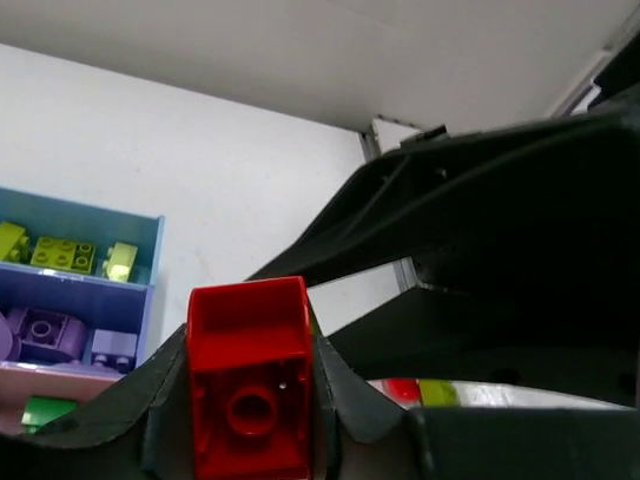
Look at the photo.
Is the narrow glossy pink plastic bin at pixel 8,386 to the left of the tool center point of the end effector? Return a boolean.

True

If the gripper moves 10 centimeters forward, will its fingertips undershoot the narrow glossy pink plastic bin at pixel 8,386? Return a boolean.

False

